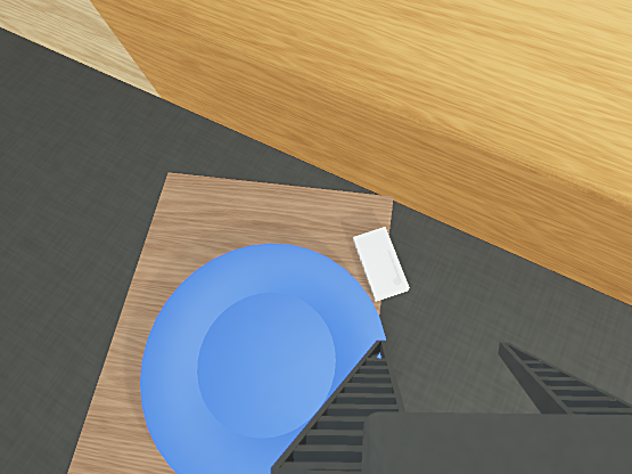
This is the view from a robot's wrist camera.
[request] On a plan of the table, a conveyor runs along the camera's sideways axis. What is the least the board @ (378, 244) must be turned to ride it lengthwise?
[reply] around 74°
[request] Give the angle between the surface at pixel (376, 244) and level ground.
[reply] around 0°
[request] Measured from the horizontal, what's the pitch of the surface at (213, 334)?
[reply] around 1°
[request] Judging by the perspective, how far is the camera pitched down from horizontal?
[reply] around 67°
